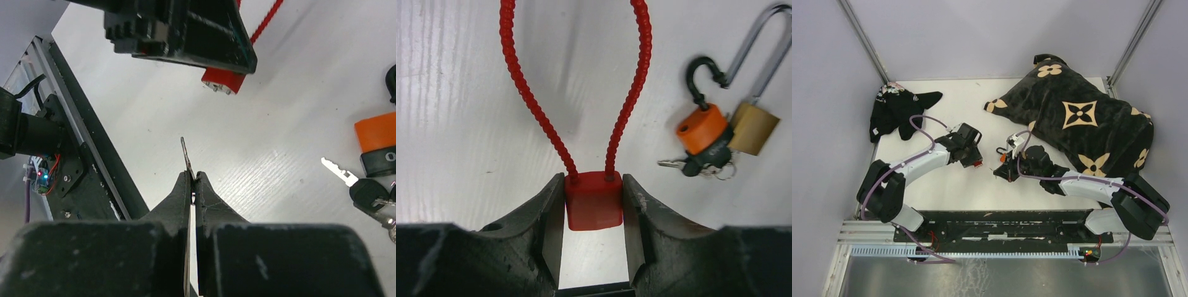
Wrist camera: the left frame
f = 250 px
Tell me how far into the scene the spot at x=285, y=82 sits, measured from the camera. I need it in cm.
The spot at x=285, y=82 sits about 23.9 cm away.
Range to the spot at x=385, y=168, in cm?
Somewhere near 16.7 cm.
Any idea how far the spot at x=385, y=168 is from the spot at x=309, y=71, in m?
That's roughly 0.108 m.
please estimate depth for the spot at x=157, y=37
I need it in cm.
Roughly 12.2 cm from the viewpoint.
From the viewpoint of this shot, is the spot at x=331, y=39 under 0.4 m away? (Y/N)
Y
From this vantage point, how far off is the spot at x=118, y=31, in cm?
Roughly 15.0 cm.
